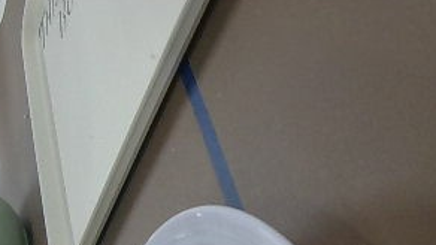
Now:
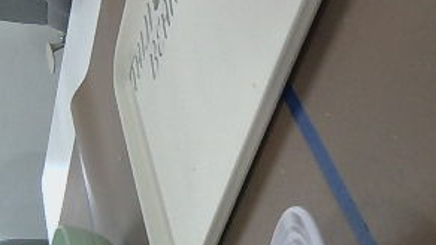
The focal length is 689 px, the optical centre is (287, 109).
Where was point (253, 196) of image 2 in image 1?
[144, 172]
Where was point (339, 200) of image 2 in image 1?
[223, 186]
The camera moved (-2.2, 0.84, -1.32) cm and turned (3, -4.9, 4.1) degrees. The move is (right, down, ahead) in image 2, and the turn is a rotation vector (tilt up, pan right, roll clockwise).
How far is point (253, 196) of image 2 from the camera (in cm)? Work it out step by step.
In image 1: (144, 172)
Lens distortion: small
Corrected for the turn = (144, 172) rotated by (-3, 4.9, -4.1) degrees = (210, 215)
Shift in x = 210 - 253 = -43 px
Pixels from centre = 210 - 287 = -77 px
Depth = (focal length * move right - pixels from centre * move ahead) / shift = (689 * (-2.2) - (-77) * (-1.32)) / (-43) = (-1515.8 - 101.64) / (-43) = -1617.44 / (-43) = 37.6 cm
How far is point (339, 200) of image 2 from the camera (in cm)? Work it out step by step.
In image 1: (223, 186)
Lens distortion: small
Corrected for the turn = (223, 186) rotated by (-3, 4.9, -4.1) degrees = (289, 225)
Shift in x = 289 - 339 = -50 px
Pixels from centre = 289 - 287 = 2 px
Depth = (focal length * move right - pixels from centre * move ahead) / shift = (689 * (-2.2) - 2 * (-1.32)) / (-50) = (-1515.8 - (-2.64)) / (-50) = -1513.16 / (-50) = 30.3 cm
